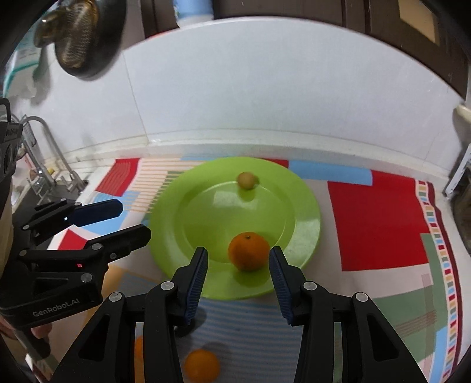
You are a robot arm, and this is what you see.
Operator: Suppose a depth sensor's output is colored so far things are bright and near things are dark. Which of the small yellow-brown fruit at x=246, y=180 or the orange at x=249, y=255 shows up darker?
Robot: the orange
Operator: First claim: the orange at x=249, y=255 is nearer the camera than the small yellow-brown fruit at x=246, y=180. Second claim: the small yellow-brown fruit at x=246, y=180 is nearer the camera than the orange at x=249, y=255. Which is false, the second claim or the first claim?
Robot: the second claim
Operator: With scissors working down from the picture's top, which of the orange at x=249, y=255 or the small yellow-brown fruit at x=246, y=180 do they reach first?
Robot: the small yellow-brown fruit
